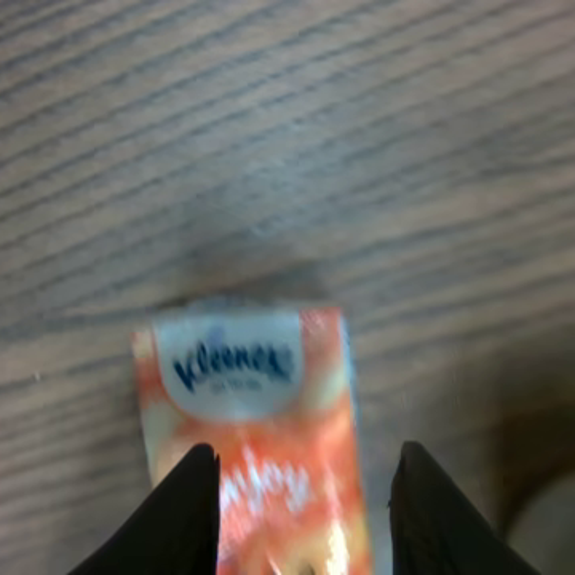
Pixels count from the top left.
(1) If the gripper were to line up with the orange snack packet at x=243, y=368, would it shift left or right?
Solution: Left.
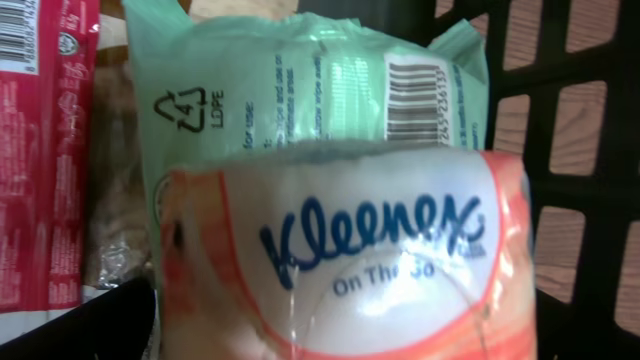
(2) If the gripper were to line up with the long red-labelled packet, would it shift left or right?
Solution: Left.
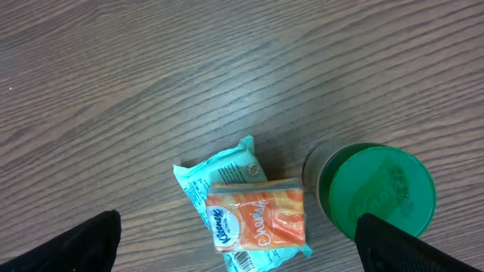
(3) If the gripper were to line up with the green cap, would it shift left or right?
Solution: Right.
